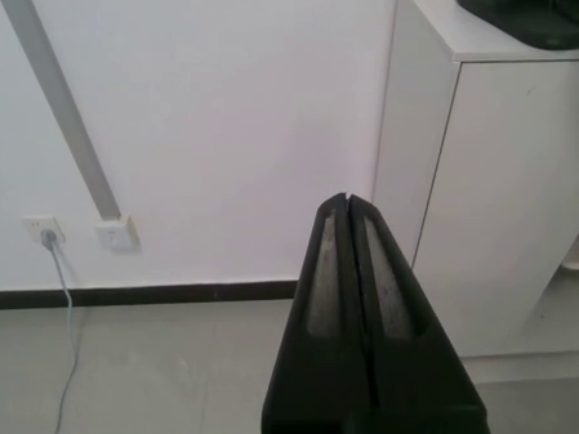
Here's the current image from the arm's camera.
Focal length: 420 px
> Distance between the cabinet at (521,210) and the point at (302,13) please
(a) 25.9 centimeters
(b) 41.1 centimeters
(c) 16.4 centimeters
(b) 41.1 centimeters
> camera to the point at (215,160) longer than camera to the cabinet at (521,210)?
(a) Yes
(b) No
(a) Yes
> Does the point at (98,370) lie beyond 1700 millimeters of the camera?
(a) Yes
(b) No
(b) No
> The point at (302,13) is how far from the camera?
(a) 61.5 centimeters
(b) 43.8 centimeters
(a) 61.5 centimeters
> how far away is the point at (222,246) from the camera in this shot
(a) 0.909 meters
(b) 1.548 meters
(a) 0.909 meters
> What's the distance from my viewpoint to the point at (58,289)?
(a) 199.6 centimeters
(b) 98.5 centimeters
(b) 98.5 centimeters
